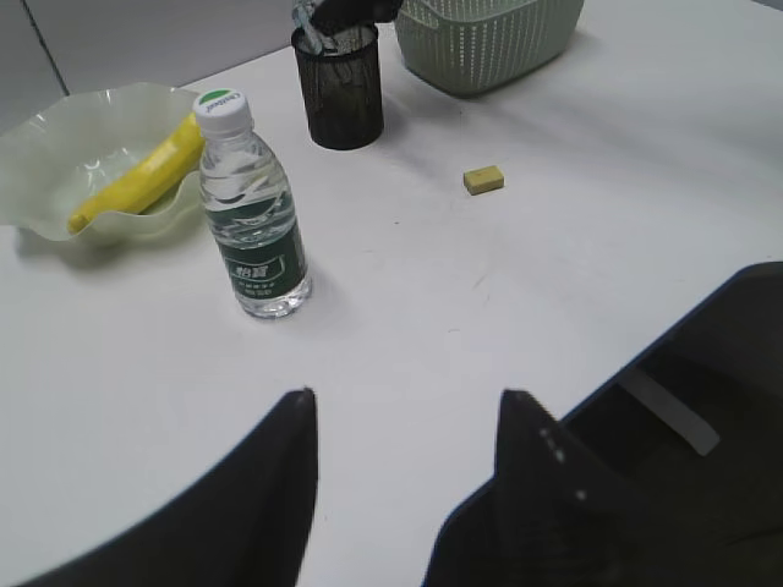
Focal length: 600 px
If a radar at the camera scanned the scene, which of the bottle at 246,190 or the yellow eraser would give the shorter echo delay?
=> The bottle.
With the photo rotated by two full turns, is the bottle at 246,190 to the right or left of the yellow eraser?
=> Left.
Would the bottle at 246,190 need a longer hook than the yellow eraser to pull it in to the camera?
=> No.
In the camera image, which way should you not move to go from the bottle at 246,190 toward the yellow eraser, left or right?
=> Left.
